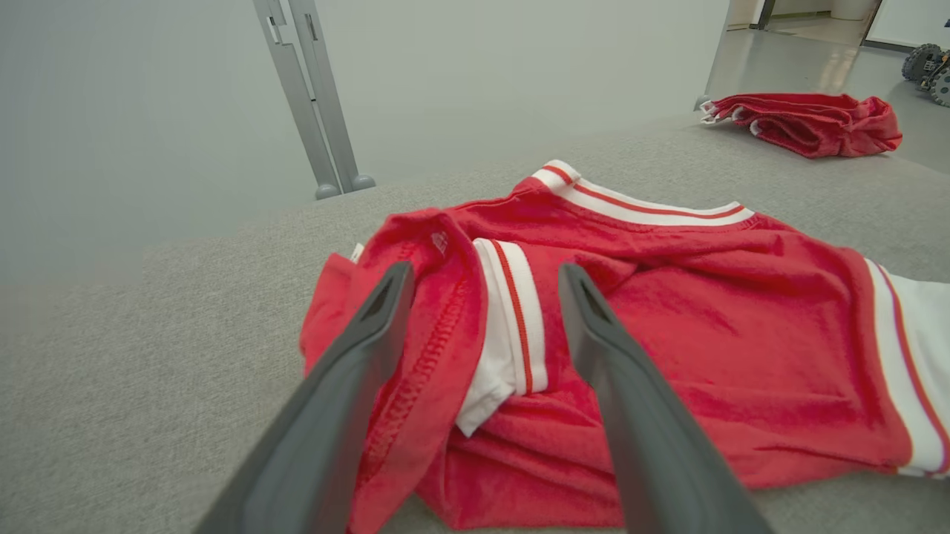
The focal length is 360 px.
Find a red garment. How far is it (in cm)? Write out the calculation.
Position in the image: (822, 124)
Endpoints: (802, 93), (802, 154)
Size in pixels = 154 - 93 = 61 px
Actual size: about 6.2 cm
Depth = focal length * actual size / size in pixels = 360 * 6.2 / 61 = 36.6 cm
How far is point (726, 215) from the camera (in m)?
0.234
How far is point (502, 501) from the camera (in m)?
0.134
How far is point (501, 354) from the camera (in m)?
0.146
